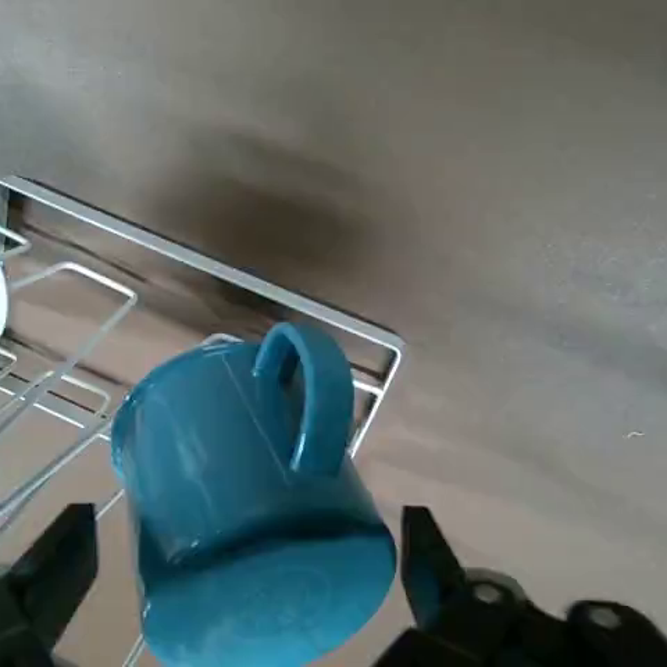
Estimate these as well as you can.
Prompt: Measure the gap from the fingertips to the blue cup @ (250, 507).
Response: 1.5 in

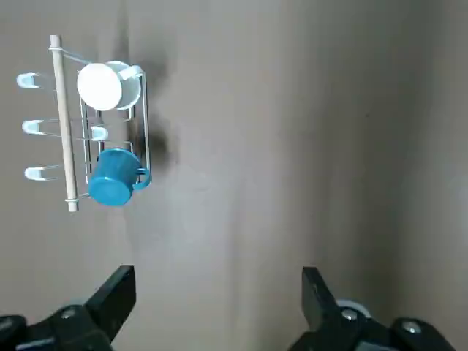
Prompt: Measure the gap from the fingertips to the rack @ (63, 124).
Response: 14.0 in

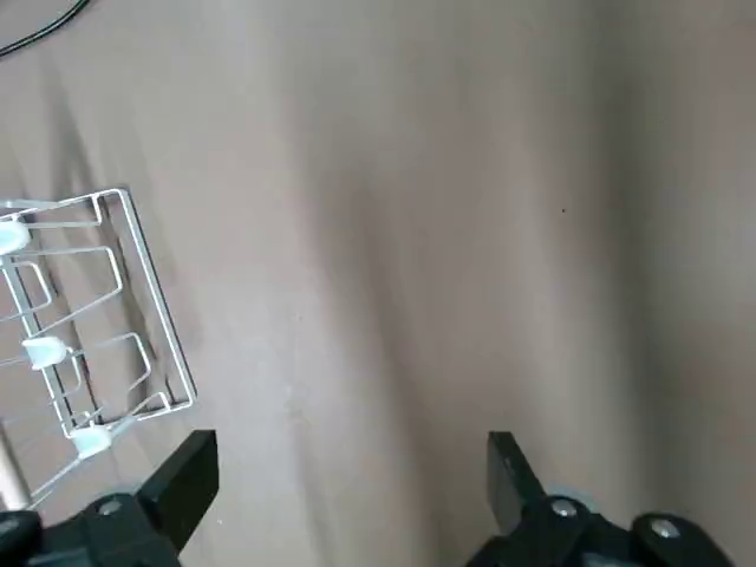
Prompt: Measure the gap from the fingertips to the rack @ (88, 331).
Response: 16.6 in

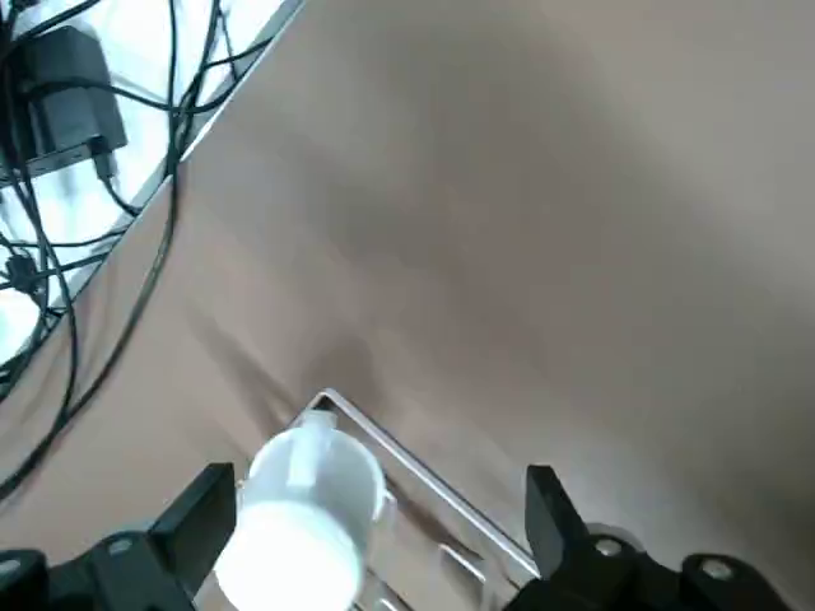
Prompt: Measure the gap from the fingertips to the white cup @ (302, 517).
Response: 3.0 in

